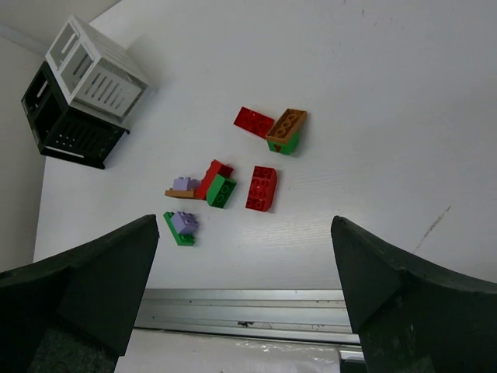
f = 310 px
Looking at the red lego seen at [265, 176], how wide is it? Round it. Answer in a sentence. The breadth of the red lego seen at [265, 176] is about 4 cm.
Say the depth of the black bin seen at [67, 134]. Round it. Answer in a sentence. From the viewpoint of this photo, the black bin seen at [67, 134] is 57 cm away.
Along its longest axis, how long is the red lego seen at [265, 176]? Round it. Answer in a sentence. Physically, the red lego seen at [265, 176] is about 6 cm in length.
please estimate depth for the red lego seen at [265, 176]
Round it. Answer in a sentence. The estimated depth of the red lego seen at [265, 176] from the camera is 43 cm.
